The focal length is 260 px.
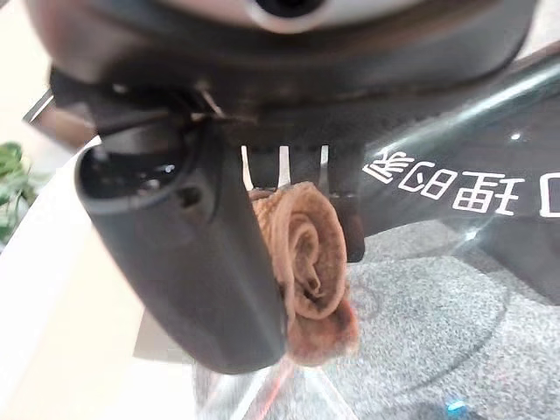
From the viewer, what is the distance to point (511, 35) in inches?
1.78

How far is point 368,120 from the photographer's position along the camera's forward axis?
6.0 cm

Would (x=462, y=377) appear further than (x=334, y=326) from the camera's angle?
Yes

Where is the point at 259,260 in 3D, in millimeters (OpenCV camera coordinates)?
(-5, 11, 72)

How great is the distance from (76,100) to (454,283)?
1.638 ft

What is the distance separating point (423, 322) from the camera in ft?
1.336

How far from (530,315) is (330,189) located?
42.1cm

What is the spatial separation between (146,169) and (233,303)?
3.9 centimetres

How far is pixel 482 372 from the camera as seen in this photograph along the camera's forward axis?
0.341m

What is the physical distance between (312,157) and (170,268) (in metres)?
0.073

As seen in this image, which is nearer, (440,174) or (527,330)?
(440,174)

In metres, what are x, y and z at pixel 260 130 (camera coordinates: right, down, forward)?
(-0.004, -0.021, 0.062)

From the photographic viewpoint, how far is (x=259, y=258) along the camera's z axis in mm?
72

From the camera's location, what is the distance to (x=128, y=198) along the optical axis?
53 mm

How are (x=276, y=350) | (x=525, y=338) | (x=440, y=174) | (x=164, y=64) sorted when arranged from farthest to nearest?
(x=525, y=338), (x=440, y=174), (x=276, y=350), (x=164, y=64)

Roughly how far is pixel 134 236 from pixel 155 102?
0.027 m

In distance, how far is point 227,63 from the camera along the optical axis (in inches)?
1.79

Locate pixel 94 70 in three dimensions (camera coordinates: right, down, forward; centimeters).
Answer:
(-3.2, -2.6, 4.6)

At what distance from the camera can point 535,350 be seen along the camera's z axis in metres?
0.328

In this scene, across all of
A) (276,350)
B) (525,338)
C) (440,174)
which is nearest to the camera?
(276,350)

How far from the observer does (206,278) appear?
6.4cm

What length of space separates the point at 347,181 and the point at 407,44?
0.073m
